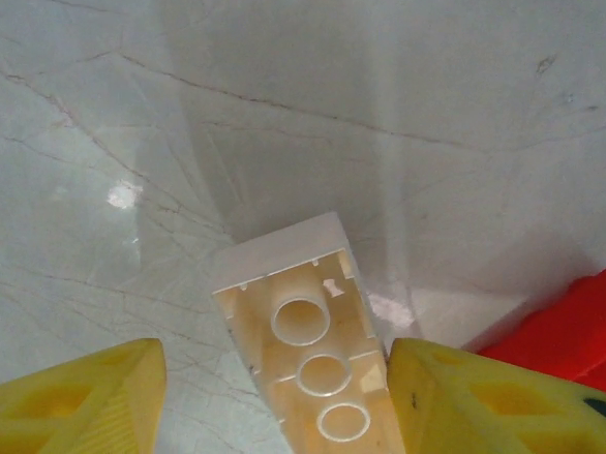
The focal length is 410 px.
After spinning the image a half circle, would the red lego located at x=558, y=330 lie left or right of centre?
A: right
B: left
B: left
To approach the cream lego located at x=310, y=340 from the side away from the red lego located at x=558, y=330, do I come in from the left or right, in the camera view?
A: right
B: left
B: left
